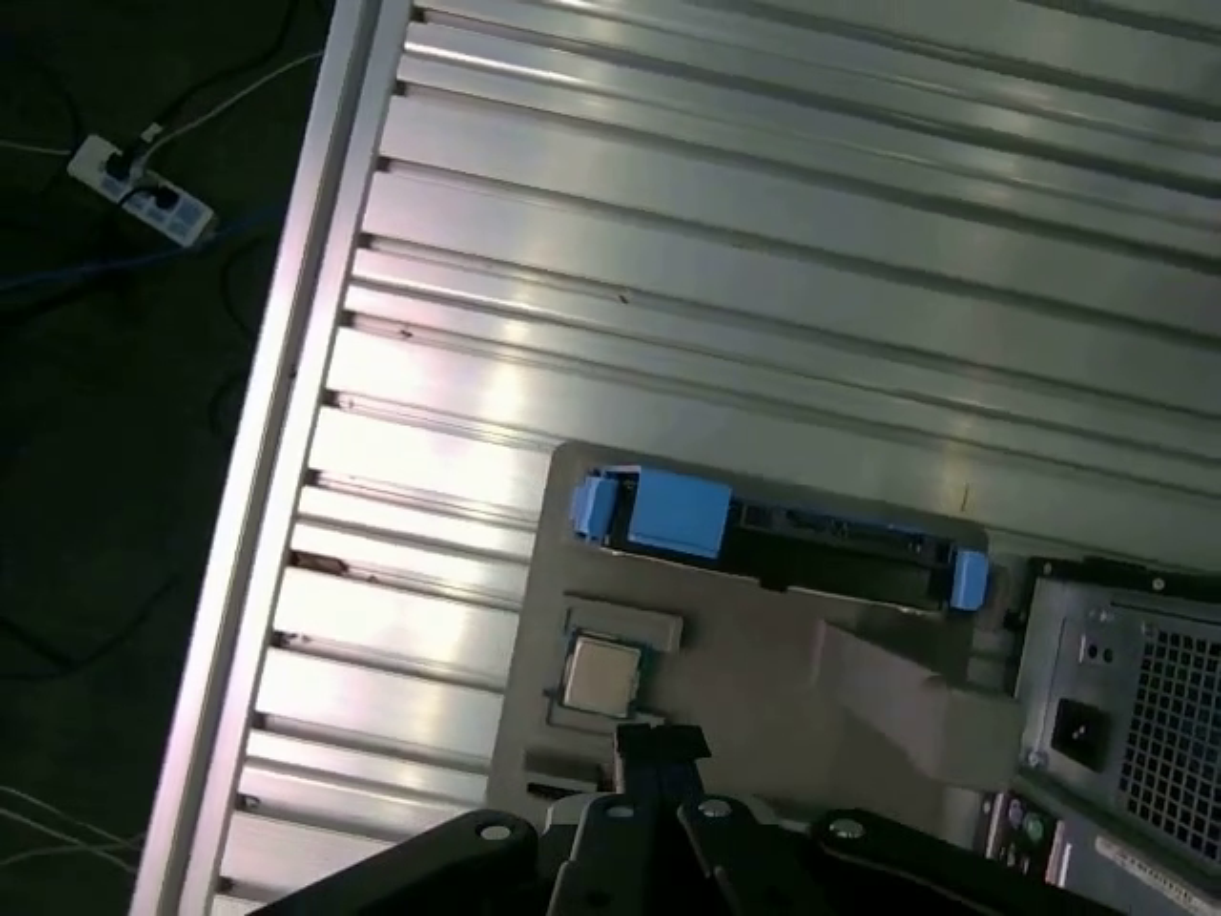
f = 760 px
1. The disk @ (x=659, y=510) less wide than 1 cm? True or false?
False
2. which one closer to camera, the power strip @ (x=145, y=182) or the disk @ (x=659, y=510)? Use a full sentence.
For the power strip @ (x=145, y=182) versus the disk @ (x=659, y=510), closer to the camera is the disk.
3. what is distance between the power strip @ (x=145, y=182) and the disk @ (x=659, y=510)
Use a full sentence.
From the power strip @ (x=145, y=182) to the disk @ (x=659, y=510) it is 1291 mm.
